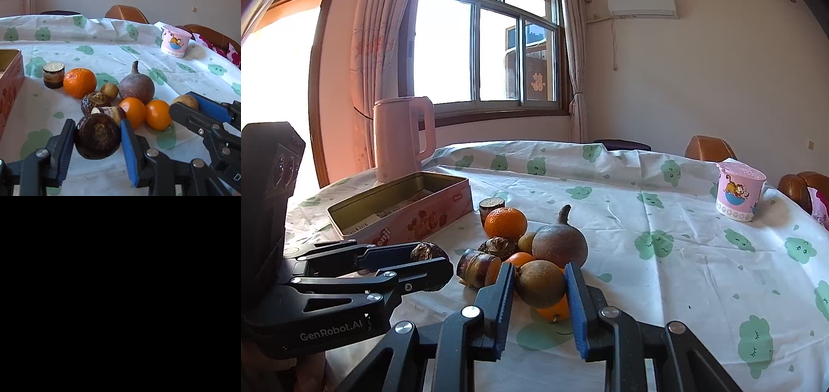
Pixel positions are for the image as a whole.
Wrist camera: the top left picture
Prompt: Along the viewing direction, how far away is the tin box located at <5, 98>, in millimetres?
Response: 142 mm

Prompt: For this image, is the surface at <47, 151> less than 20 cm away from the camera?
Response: yes

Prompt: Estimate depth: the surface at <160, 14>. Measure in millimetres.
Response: 2380 mm

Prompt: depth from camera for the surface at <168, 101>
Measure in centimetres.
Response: 25.2 cm

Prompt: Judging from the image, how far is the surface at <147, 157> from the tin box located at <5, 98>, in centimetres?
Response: 16.0 cm

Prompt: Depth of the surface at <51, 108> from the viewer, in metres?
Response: 0.182 m

